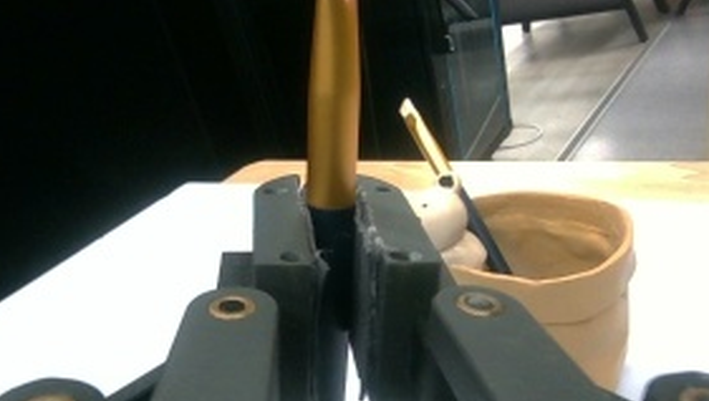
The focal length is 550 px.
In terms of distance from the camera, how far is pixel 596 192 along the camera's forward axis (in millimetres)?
428

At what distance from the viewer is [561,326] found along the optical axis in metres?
0.197

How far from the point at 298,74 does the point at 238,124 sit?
0.219 m

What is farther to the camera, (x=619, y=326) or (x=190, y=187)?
(x=190, y=187)

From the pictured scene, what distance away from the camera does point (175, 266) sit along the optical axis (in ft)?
1.414

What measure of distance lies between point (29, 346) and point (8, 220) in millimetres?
789

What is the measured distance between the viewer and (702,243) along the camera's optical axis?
31.7 cm

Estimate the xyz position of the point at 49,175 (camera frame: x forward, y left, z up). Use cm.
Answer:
(108.5, 64.0, 5.5)

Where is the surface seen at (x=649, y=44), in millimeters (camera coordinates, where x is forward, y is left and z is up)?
(2979, -1447, 768)

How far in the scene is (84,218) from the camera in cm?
115.2

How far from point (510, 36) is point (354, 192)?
13.415 ft

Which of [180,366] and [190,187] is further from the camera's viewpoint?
[190,187]

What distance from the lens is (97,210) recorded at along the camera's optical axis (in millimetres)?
1181

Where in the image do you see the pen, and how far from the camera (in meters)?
(331, 89), 0.100 meters

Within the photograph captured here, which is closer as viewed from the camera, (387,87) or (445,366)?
(445,366)

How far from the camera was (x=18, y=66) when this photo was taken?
1.039 m

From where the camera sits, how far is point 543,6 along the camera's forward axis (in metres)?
3.177

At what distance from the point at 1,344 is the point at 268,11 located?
1.211 m
